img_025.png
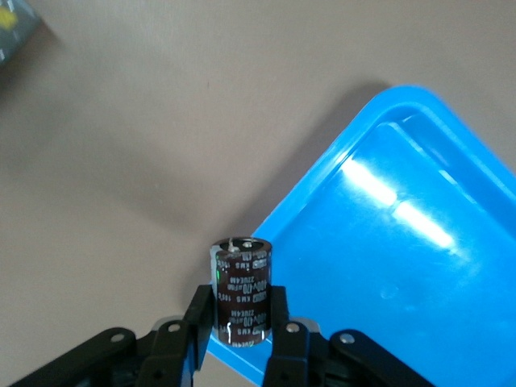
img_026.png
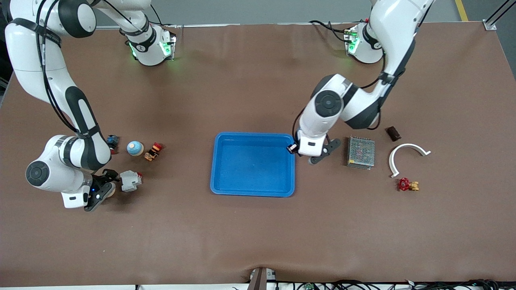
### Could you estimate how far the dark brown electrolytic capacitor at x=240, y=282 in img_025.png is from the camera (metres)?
Approx. 0.143 m.

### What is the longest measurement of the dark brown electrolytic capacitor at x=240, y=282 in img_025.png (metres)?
Approx. 0.051 m.

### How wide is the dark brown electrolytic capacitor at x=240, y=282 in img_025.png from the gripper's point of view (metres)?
Approx. 0.026 m.

